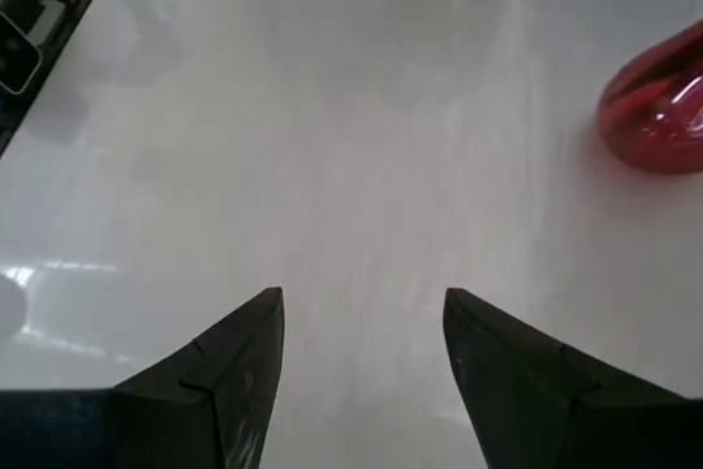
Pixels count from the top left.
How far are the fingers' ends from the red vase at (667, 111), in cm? 19.4 cm
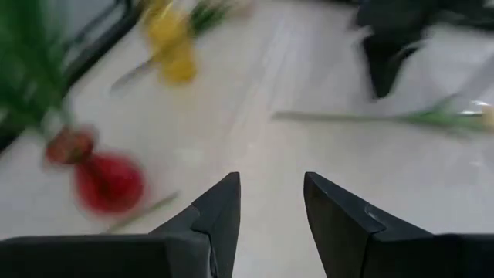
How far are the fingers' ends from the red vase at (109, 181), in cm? 21.1 cm
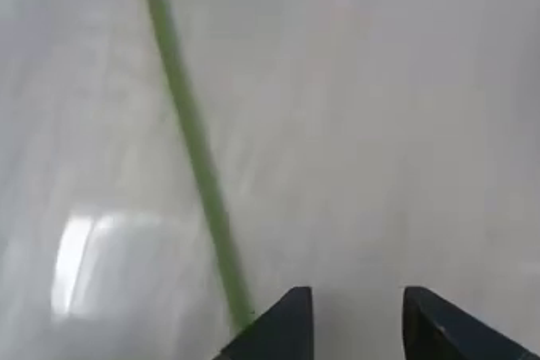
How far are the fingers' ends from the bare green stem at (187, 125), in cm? 6.3 cm
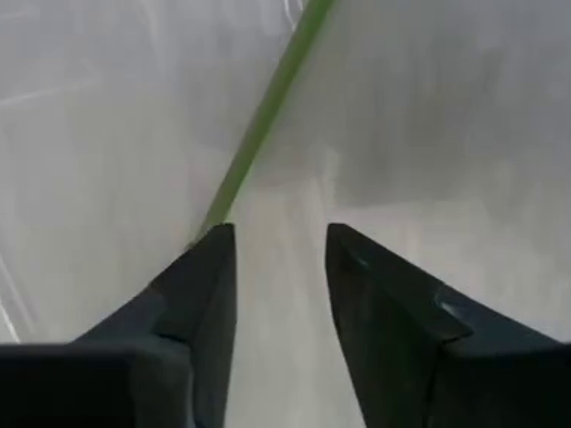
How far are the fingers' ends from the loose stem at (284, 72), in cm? 4.2 cm
